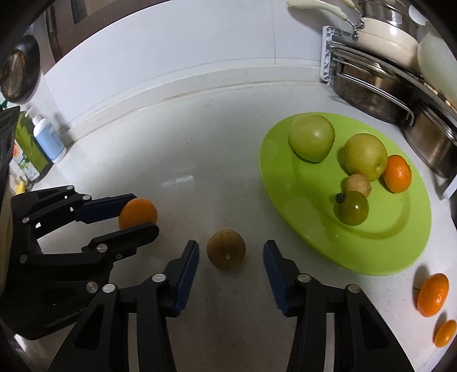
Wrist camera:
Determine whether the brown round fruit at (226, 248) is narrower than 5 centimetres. Yes.
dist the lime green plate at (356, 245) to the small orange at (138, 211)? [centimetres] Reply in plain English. Taking depth into account, the lime green plate at (356, 245) and the small orange at (138, 211) are 16.8 centimetres apart.
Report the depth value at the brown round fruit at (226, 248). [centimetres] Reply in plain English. Looking through the camera, the brown round fruit at (226, 248) is about 11.0 centimetres away.
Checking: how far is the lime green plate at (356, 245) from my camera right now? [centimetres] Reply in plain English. In camera coordinates, the lime green plate at (356, 245) has a depth of 10.6 centimetres.
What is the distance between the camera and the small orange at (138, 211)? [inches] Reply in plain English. In this image, the depth of the small orange at (138, 211) is roughly 4.7 inches.
